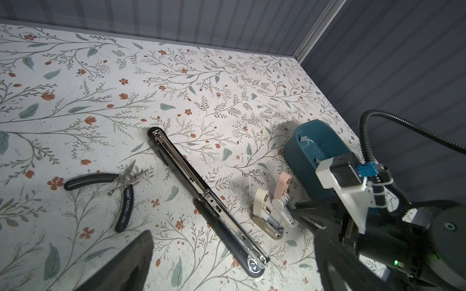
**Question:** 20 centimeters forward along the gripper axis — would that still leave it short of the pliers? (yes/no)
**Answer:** no

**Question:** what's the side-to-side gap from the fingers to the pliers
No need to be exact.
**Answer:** Something like 16 centimeters left.

